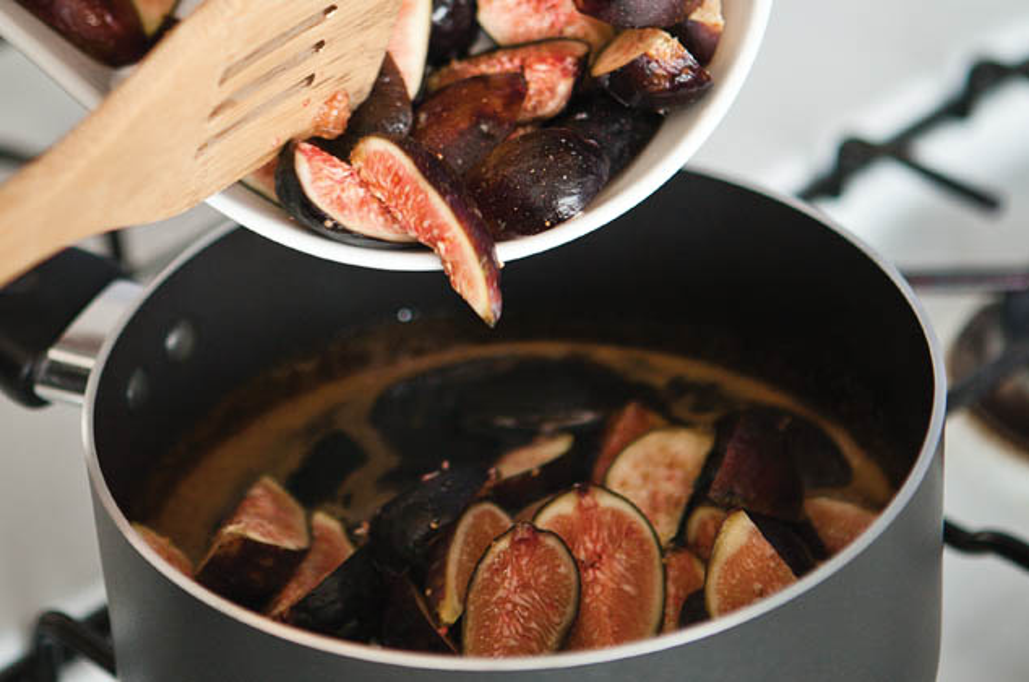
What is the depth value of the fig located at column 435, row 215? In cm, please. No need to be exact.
45
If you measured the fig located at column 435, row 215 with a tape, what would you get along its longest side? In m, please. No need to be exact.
0.05
